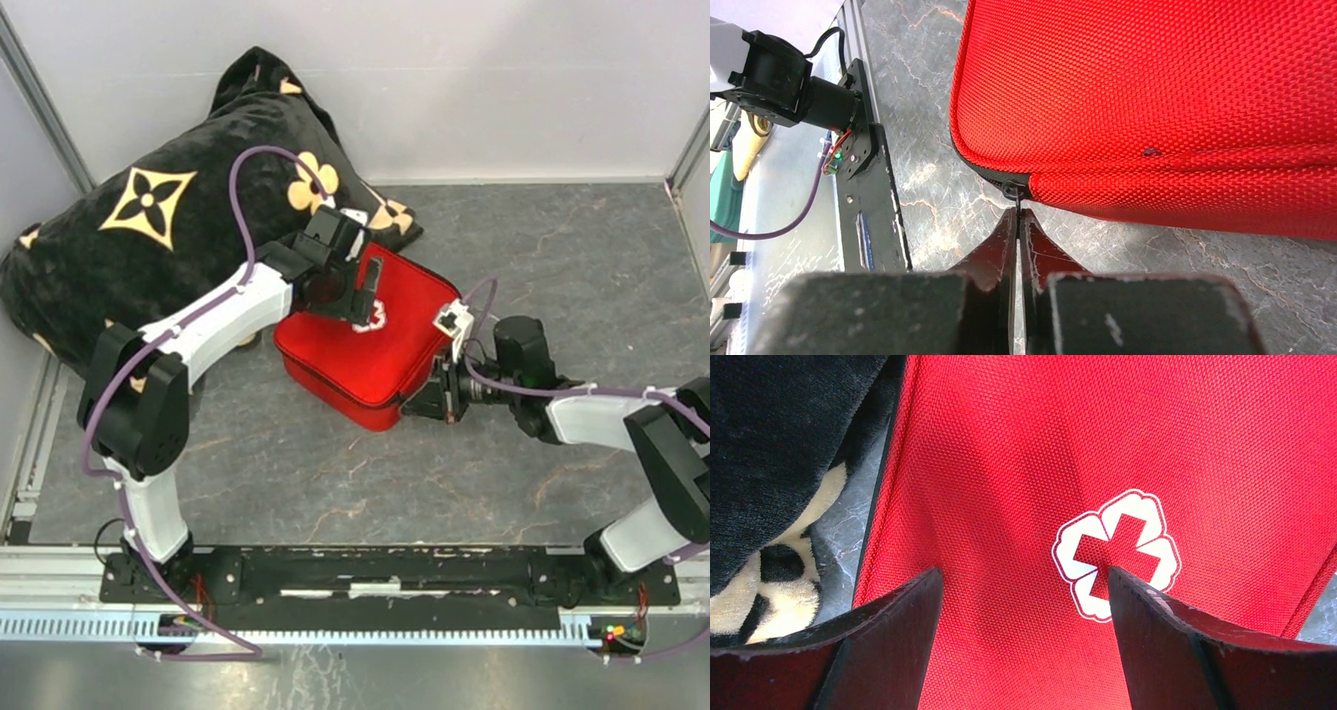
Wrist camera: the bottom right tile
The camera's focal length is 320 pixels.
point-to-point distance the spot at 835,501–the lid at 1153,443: 216 millimeters.
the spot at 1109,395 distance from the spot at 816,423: 135 millimeters.
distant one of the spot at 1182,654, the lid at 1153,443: The lid at 1153,443.
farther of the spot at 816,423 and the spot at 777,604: The spot at 777,604.
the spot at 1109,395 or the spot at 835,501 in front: The spot at 1109,395.
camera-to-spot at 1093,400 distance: 139 millimeters.
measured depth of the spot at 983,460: 142 millimeters.
